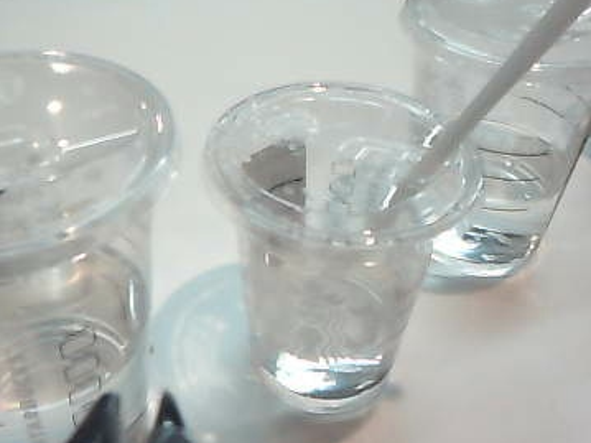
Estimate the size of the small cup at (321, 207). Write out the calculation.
Physical size ~ 11.5 cm
Opposite edges: (251, 350), (380, 89)
Size in pixels = sqrt((380 - 251)**2 + (350 - 89)**2) = 291 px
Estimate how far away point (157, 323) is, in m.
0.333
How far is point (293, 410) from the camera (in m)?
0.297
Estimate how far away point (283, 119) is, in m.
0.275
